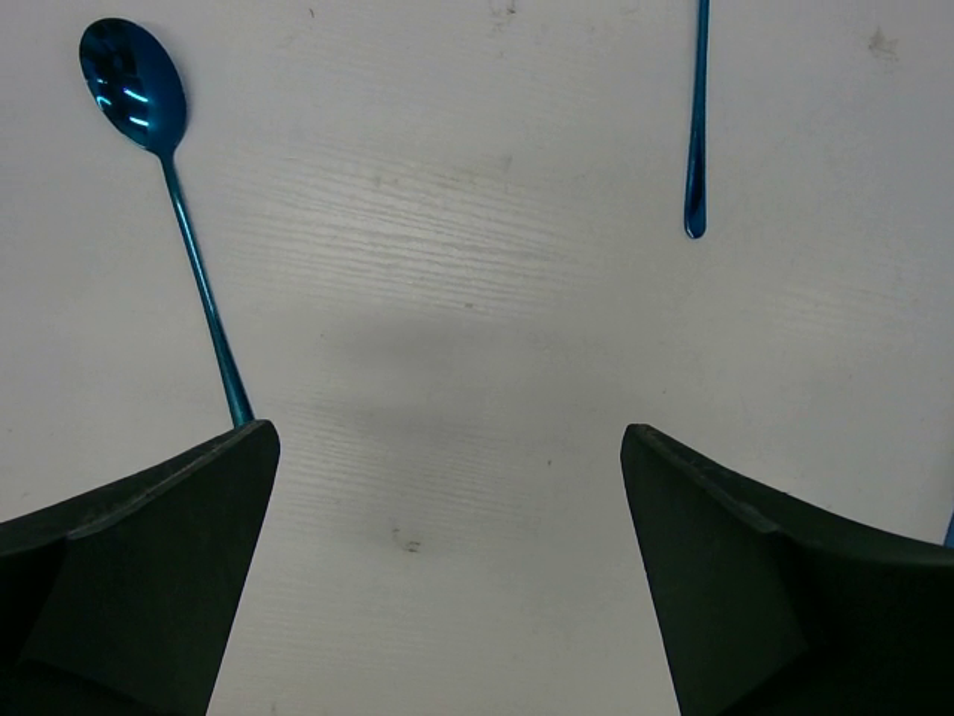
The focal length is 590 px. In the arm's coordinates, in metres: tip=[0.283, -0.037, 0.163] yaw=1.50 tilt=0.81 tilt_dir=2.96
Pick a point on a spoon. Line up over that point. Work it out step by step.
Spoon: at (130, 75)
Where the gripper would land: (429, 377)
Gap right in the image ≈ -0.130 m
Gap up in the image ≈ 0.134 m
Image right, in the arm's axes = (cos(yaw), sin(yaw)) = (cos(1.50), sin(1.50)) = (0.071, 0.997)
Image up, in the arm's axes = (-sin(yaw), cos(yaw)) = (-0.997, 0.071)
Move = gap right × image right + gap up × image up = -0.130 × (0.071, 0.997) + 0.134 × (-0.997, 0.071) = (-0.143, -0.120) m
Goal = tip + move = (0.283, -0.037) + (-0.143, -0.120) = (0.140, -0.157) m
Length of the move = √((-0.143)² + (-0.120)²) = 0.187 m
Already lined up (within 0.02 m)? 0.187 ≥ 0.02, so no
